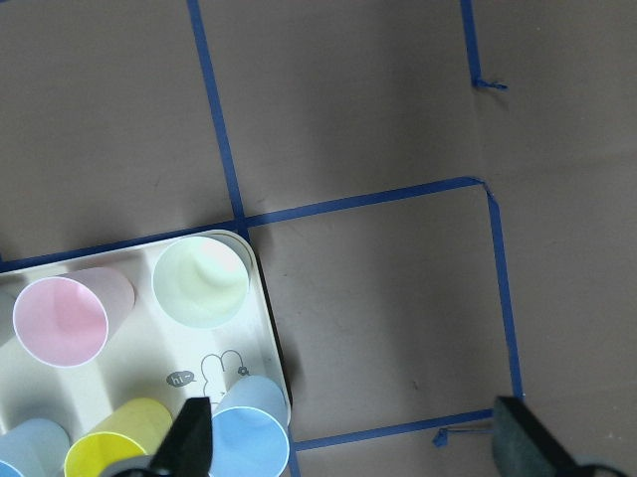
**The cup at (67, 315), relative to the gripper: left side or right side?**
left

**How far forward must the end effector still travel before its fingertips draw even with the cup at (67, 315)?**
approx. 249 mm

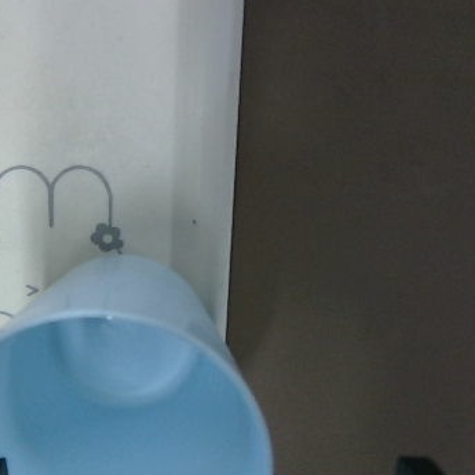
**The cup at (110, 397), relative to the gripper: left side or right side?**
left

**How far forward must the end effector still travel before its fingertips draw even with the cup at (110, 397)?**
approx. 63 mm

